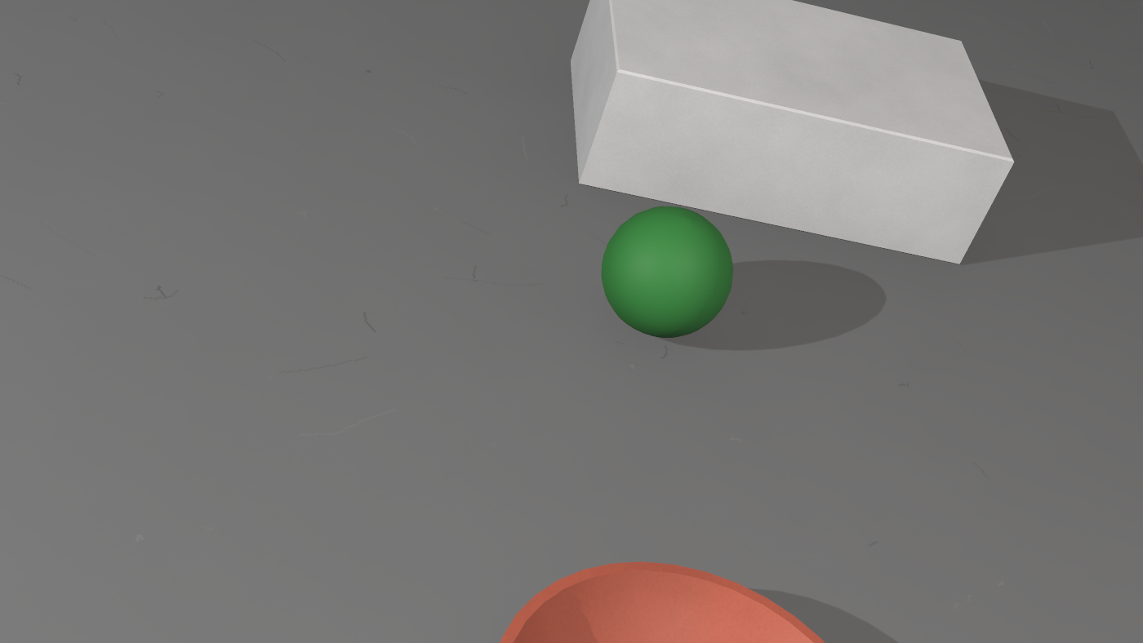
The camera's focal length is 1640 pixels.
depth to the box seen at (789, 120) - 58 cm
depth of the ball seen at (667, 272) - 51 cm
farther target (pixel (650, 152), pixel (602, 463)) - pixel (650, 152)
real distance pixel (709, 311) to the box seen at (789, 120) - 10 cm
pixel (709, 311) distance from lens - 52 cm
